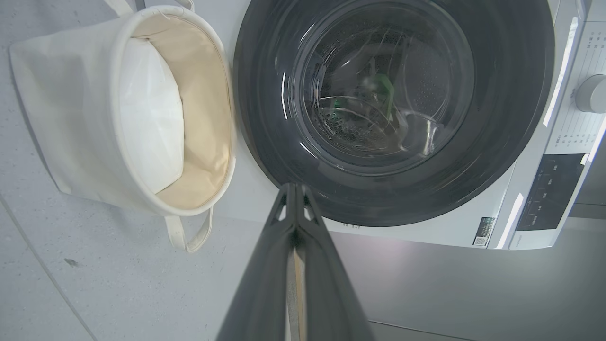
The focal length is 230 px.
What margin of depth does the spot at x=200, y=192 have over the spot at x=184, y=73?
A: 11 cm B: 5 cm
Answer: B
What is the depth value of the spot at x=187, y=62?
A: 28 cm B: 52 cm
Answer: A
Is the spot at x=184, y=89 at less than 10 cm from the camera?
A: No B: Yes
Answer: A
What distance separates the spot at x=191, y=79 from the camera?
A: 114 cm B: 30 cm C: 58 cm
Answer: B
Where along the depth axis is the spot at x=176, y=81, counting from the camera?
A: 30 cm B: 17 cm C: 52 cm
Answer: A
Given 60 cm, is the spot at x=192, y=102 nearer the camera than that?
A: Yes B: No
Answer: A
